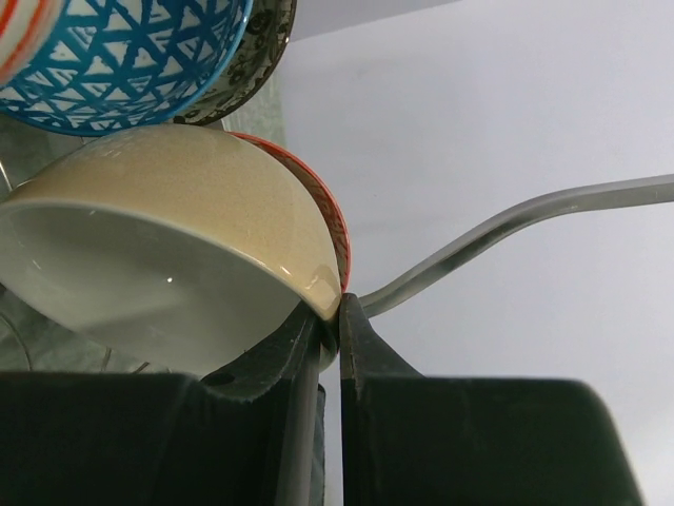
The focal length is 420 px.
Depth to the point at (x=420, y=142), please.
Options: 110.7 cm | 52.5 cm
52.5 cm
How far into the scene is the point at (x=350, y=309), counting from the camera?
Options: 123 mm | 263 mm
123 mm
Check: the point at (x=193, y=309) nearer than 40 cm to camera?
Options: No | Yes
Yes
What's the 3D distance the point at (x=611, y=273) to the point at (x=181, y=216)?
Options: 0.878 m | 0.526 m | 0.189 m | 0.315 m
0.526 m
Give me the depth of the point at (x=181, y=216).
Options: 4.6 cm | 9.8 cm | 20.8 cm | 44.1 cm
9.8 cm
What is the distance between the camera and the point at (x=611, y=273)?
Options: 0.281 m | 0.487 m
0.487 m
